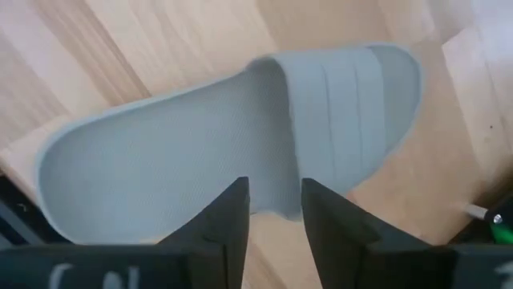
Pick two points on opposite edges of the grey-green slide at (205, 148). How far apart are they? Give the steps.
True size ≈ 24.6 cm
Endpoints: (36, 174), (414, 117)
Size in pixels = √((414 − 36)² + (174 − 117)²) = 382 px
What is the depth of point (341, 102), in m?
0.14
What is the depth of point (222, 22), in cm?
17.5
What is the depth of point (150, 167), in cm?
14.3
